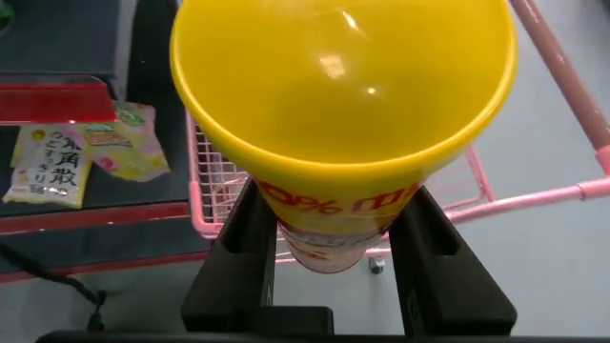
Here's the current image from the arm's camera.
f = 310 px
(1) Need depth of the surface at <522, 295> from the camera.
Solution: 1.28 m
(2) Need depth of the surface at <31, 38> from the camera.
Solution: 0.30 m
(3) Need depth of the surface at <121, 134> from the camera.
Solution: 0.54 m
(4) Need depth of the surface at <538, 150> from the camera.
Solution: 1.62 m
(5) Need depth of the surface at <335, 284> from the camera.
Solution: 1.14 m
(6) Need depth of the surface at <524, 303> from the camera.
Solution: 1.27 m
